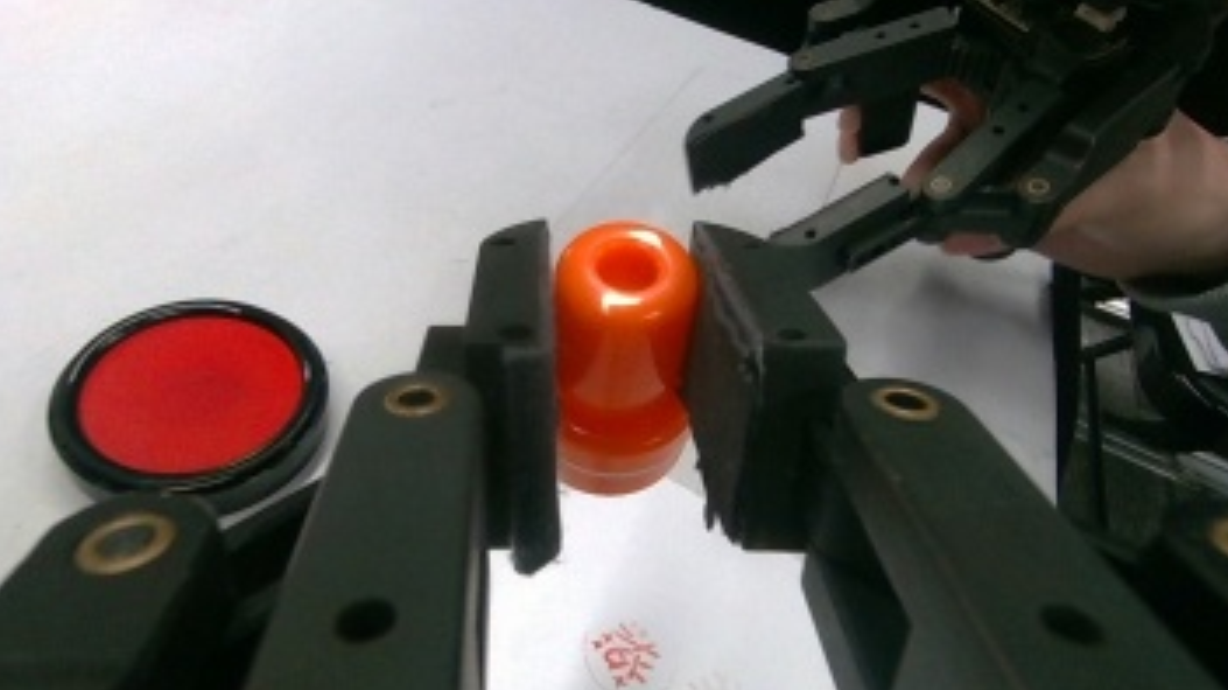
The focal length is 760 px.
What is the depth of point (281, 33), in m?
0.36
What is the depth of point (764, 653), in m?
0.19
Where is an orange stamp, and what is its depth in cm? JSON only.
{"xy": [624, 359], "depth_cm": 10.4}
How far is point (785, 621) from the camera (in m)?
0.20
